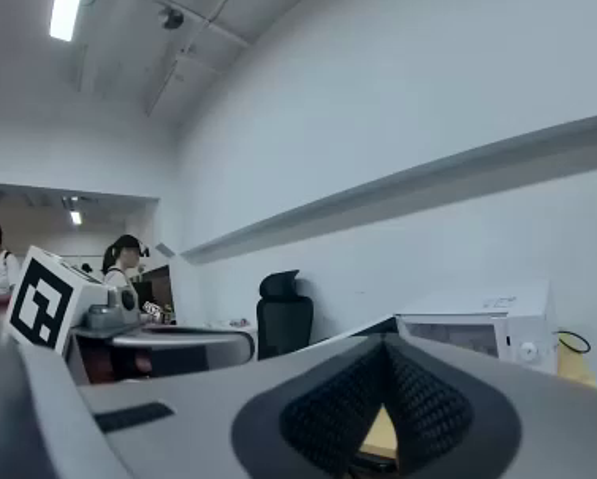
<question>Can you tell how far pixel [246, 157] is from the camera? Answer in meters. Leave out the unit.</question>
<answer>1.78</answer>
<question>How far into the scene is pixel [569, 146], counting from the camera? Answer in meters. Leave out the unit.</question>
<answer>0.48</answer>
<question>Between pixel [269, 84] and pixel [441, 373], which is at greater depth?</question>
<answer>pixel [269, 84]</answer>
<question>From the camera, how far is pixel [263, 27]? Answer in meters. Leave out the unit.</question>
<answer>1.73</answer>
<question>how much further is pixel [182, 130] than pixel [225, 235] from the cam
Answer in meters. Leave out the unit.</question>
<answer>1.07</answer>
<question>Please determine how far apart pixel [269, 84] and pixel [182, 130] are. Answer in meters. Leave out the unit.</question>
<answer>2.01</answer>
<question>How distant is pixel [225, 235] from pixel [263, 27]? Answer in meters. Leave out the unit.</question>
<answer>1.79</answer>
